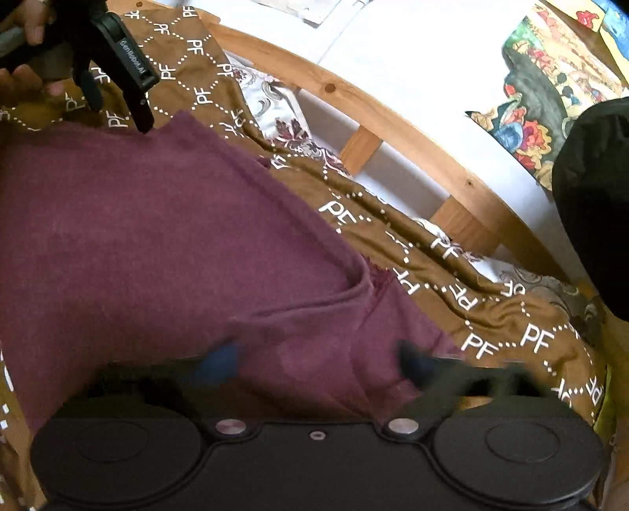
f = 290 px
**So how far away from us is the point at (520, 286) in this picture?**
The camera is 27.4 cm from the point at (520, 286).

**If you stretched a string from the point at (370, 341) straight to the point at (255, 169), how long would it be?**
I get 19.0 cm.

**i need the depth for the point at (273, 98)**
Roughly 45.0 cm from the viewpoint.

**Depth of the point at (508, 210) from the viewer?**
I'd say 40.9 cm.

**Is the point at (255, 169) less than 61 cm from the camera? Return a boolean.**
true

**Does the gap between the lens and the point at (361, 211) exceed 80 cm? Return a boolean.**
false

